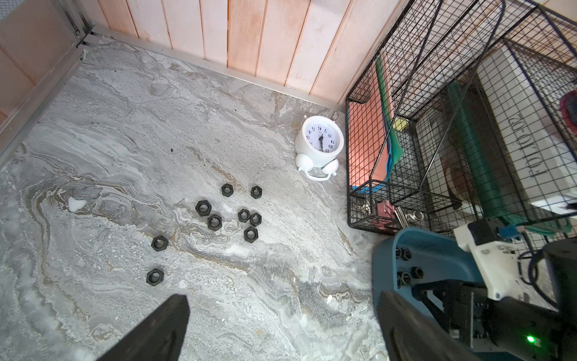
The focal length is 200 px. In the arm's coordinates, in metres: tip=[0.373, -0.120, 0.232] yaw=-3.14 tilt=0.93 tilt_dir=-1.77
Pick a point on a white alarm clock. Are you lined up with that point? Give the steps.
White alarm clock: pixel (319, 142)
Where the gripper would land if lowered vertically: (244, 289)
Offset right in the image ≈ 0.120 m
Offset up in the image ≈ 0.235 m
Image right, in the arm's axes = (cos(yaw), sin(yaw)) = (cos(-3.14), sin(-3.14)) = (-1.000, -0.002)
Image up, in the arm's axes = (-sin(yaw), cos(yaw)) = (0.002, -1.000)
Move = offset right * image right + offset up * image up = 0.120 * (-1.000, -0.002) + 0.235 * (0.002, -1.000) = (-0.120, -0.235) m
Target = tip + move = (0.373, -0.120) + (-0.120, -0.235) = (0.253, -0.355) m
Distance to move = sqrt((-0.120)^2 + (-0.235)^2) = 0.264 m
Lined up (within 0.02 m)? 0.264 >= 0.02, so no
